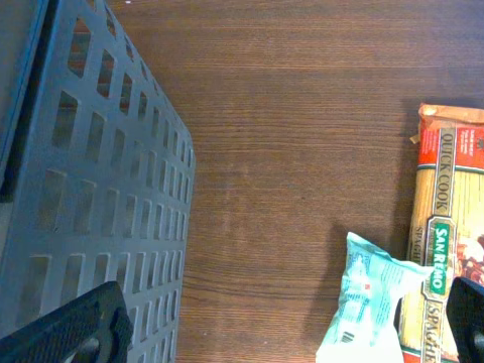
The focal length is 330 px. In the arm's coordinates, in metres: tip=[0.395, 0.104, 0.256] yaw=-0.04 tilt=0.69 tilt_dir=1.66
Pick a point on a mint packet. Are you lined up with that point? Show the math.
Mint packet: at (380, 277)
Spot straight below the gripper: (313, 270)
Offset right in the picture ≈ 0.065 m
Offset up in the picture ≈ -0.005 m
Picture right, in the arm's axes = (cos(yaw), sin(yaw)) = (cos(-0.04), sin(-0.04)) = (0.999, -0.040)
Picture up, in the arm's axes = (-sin(yaw), cos(yaw)) = (0.040, 0.999)
Move = offset right × picture right + offset up × picture up = 0.065 × (0.999, -0.040) + (-0.005) × (0.040, 0.999) = (0.065, -0.008) m
Goal = tip + move = (0.395, 0.104) + (0.065, -0.008) = (0.460, 0.096) m
Length of the move = √(0.065² + (-0.008)²) = 0.065 m
Lined up (within 0.02 m)? 0.065 ≥ 0.02, so no
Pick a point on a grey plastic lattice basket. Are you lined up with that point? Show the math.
Grey plastic lattice basket: at (87, 228)
Spot straight below the gripper: (313, 270)
Offset right in the picture ≈ -0.108 m
Offset up in the picture ≈ 0.025 m
Picture right, in the arm's axes = (cos(yaw), sin(yaw)) = (cos(-0.04), sin(-0.04)) = (0.999, -0.040)
Picture up, in the arm's axes = (-sin(yaw), cos(yaw)) = (0.040, 0.999)
Move = offset right × picture right + offset up × picture up = -0.108 × (0.999, -0.040) + 0.025 × (0.040, 0.999) = (-0.107, 0.029) m
Goal = tip + move = (0.395, 0.104) + (-0.107, 0.029) = (0.288, 0.133) m
Length of the move = √((-0.107)² + 0.029²) = 0.111 m
Lined up (within 0.02 m)? 0.111 ≥ 0.02, so no
